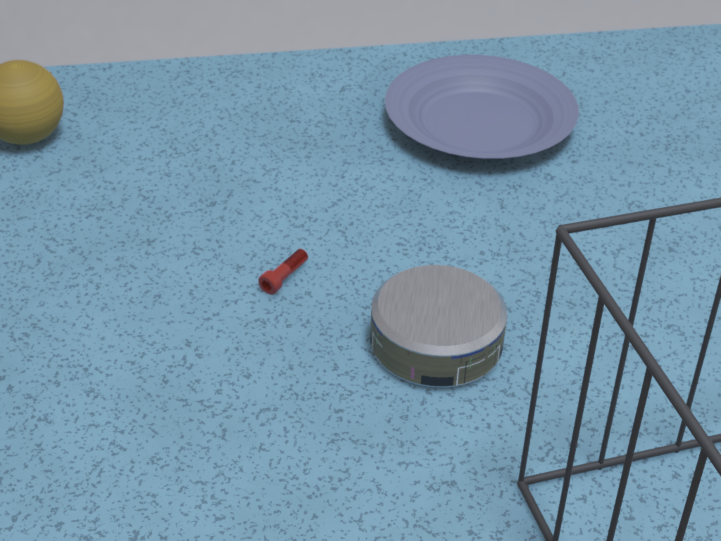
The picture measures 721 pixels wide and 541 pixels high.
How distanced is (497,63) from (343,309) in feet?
1.049

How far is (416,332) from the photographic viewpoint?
757 mm

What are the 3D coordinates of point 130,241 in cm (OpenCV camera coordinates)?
(-16.1, -2.0, 87.5)

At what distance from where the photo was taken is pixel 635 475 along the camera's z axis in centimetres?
71.9

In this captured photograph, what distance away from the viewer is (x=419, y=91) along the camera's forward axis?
1016mm

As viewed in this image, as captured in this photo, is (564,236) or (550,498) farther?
(550,498)

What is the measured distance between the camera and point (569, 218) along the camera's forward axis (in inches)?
35.70

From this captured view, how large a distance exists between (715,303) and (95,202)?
18.15 inches

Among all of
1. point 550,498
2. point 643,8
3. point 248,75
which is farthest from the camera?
point 643,8

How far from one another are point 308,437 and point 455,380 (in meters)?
0.098

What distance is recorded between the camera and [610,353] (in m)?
0.797

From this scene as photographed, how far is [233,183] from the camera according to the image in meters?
0.931

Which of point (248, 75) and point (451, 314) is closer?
point (451, 314)

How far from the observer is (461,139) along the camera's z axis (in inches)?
38.43

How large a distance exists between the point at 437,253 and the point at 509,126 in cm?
17.1

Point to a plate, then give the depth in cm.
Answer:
(481, 106), 101.4 cm

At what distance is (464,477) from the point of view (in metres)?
0.714

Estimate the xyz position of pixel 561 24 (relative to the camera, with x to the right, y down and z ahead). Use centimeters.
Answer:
(47.0, -57.6, 291.7)

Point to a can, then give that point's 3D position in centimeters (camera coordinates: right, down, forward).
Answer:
(438,325), at (4.8, 3.4, 76.2)
